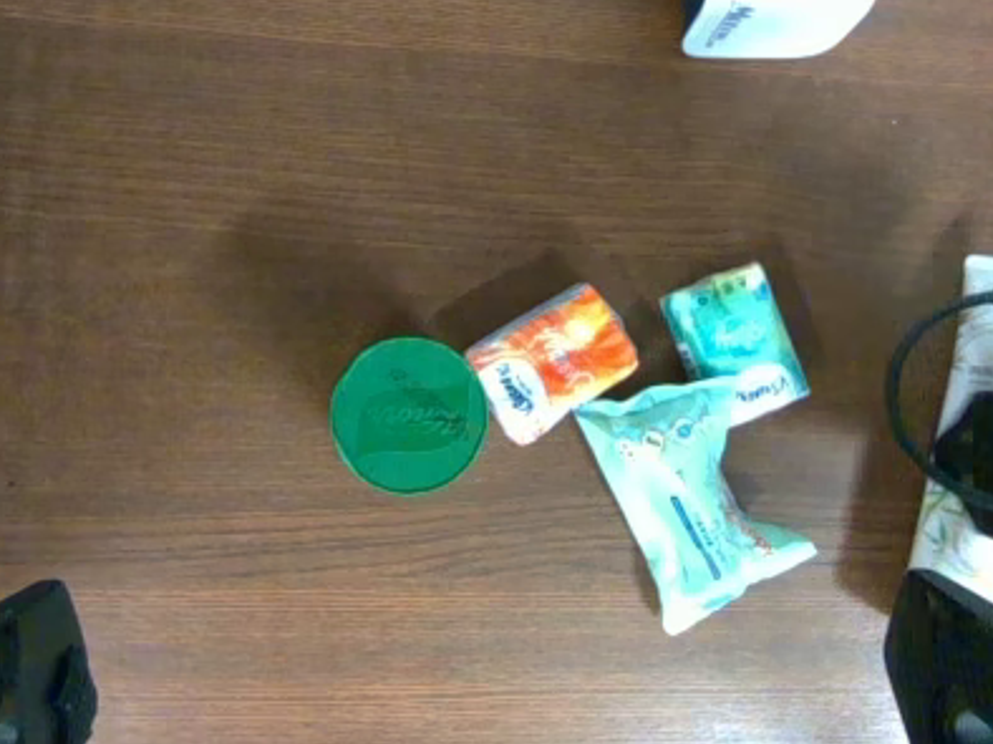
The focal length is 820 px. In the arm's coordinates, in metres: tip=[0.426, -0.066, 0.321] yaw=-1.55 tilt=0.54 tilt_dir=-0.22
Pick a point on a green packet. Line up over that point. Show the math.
Green packet: at (722, 313)
Going straight down, the gripper lands at: (407, 452)
Offset right in the picture ≈ 0.160 m
Offset up in the picture ≈ 0.065 m
Picture right, in the arm's axes = (cos(yaw), sin(yaw)) = (cos(-1.55), sin(-1.55)) = (0.021, -1.000)
Picture up, in the arm's axes = (-sin(yaw), cos(yaw)) = (1.000, 0.021)
Move = offset right × picture right + offset up × picture up = 0.160 × (0.021, -1.000) + 0.065 × (1.000, 0.021) = (0.068, -0.159) m
Goal = tip + move = (0.426, -0.066) + (0.068, -0.159) = (0.494, -0.225) m
Distance to move = √(0.068² + (-0.159)²) = 0.173 m
Already lined up (within 0.02 m)? 0.173 ≥ 0.02, so no
